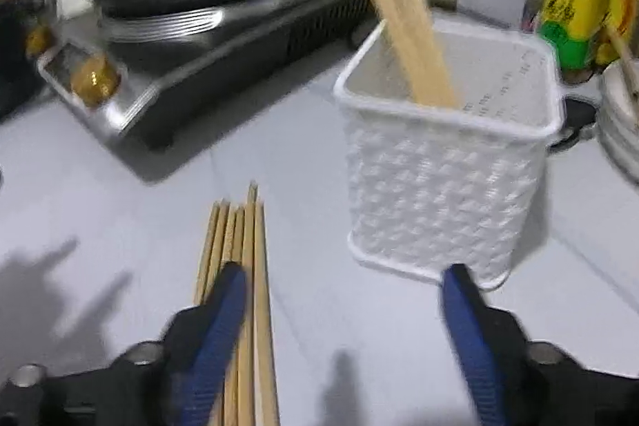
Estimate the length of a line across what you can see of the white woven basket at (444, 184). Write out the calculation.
Physical span ~ 15.2 cm
Edges: (415, 275), (464, 22)
Span in the image = sqrt((464 - 415)**2 + (275 - 22)**2) = 258 px
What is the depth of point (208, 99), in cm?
36.2
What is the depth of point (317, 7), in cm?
38.6
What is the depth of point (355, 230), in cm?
24.1
